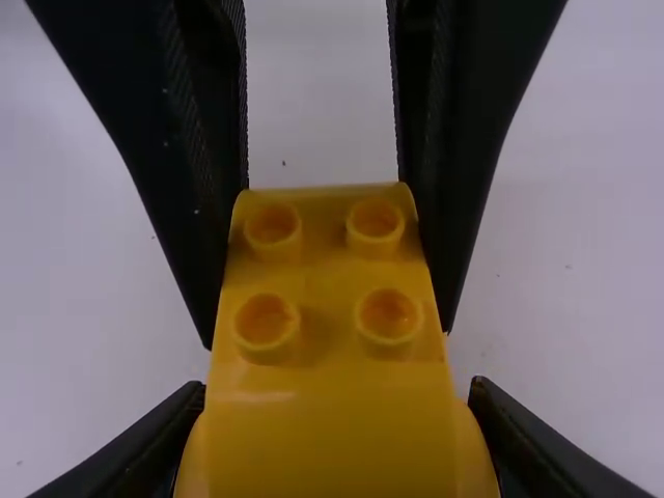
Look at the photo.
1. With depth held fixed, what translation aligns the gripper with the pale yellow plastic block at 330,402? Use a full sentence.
To line the gripper up with the pale yellow plastic block at 330,402, it should move 0.1 cm left and 3.0 cm up.
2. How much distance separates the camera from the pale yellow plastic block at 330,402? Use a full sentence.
The pale yellow plastic block at 330,402 is at a depth of 5.5 cm.
